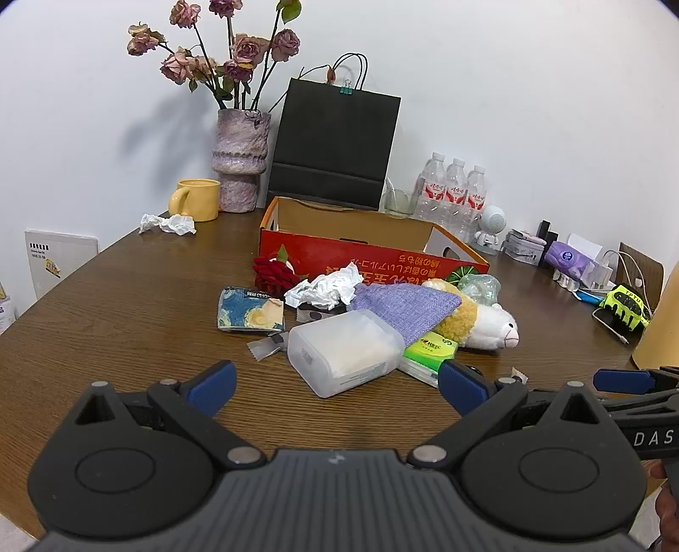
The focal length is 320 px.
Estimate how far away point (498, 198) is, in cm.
82.9
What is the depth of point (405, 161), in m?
0.782
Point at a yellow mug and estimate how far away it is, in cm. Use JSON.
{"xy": [196, 196], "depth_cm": 57.6}
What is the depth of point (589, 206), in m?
0.830
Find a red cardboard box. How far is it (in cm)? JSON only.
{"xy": [392, 250], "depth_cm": 41.0}
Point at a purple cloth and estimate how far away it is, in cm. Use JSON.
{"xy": [413, 309], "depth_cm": 32.7}
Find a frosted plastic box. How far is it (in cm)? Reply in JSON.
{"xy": [338, 353], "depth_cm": 24.6}
